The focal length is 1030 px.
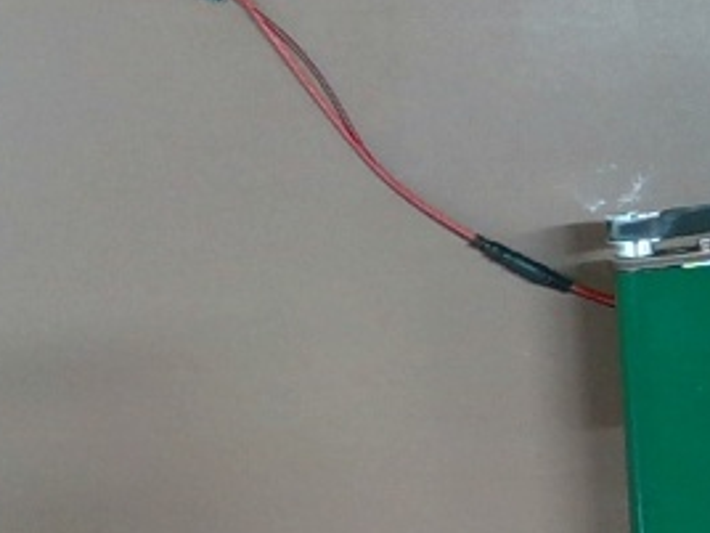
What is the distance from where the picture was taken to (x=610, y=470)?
1.943 ft

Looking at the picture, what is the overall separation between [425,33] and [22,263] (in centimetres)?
25.9

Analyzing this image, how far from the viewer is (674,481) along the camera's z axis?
522 millimetres

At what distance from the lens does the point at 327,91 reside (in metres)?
0.568

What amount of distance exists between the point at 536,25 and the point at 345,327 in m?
0.193

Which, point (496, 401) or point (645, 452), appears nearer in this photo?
point (645, 452)

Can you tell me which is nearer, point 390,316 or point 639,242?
point 639,242

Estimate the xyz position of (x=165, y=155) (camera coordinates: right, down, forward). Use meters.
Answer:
(-0.106, -0.061, 0.572)

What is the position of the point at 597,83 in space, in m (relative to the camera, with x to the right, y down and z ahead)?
(0.130, -0.098, 0.567)

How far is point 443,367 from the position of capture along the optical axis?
0.586m

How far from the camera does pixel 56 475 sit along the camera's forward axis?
0.594 m

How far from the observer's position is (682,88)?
22.34 inches

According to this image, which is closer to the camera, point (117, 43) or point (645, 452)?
point (645, 452)

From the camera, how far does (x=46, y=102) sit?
1.867ft

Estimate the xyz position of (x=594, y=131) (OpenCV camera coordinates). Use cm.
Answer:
(12.9, -7.2, 57.0)

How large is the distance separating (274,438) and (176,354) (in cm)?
7.5

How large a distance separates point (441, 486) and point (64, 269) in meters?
0.250

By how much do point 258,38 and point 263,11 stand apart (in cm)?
1.4

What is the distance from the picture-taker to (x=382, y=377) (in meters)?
0.587

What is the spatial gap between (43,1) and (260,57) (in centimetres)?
12.2

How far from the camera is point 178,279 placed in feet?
1.904
